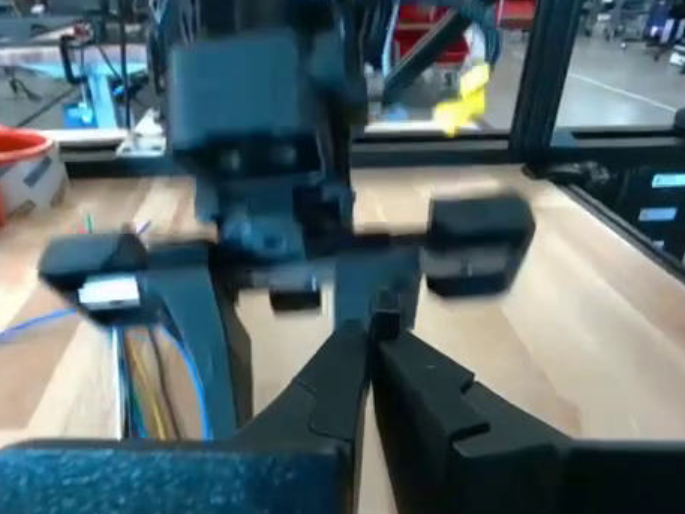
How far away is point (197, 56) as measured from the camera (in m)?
0.138

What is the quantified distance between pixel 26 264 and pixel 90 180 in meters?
0.166

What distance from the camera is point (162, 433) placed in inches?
8.84

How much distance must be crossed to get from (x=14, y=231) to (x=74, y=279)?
11.21 inches

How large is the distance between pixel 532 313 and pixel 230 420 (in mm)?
222

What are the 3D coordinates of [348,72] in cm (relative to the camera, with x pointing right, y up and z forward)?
(0.2, 5.8, 15.3)

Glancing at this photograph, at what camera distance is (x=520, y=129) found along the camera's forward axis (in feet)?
1.755

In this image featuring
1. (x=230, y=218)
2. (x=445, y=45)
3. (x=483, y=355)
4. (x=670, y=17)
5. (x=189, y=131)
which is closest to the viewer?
(x=189, y=131)

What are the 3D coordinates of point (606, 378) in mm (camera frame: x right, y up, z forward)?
(141, -65, 265)

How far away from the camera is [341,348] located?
3.40 inches

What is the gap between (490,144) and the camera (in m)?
0.543

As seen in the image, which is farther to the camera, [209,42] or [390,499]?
[390,499]

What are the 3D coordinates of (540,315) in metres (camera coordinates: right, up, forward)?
(0.124, -0.037, 0.312)

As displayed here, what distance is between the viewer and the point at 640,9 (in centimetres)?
381.4

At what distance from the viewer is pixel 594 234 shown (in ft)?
1.336

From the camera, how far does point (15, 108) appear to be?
3.160 m

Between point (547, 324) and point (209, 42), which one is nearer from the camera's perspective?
point (209, 42)

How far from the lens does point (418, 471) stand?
0.071 m

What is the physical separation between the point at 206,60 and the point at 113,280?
0.284 feet

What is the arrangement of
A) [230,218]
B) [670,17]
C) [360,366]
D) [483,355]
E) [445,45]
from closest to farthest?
[360,366], [230,218], [483,355], [445,45], [670,17]

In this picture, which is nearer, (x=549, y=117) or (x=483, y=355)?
(x=483, y=355)

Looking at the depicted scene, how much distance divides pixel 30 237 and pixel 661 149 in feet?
2.114

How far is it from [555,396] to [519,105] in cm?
37.3
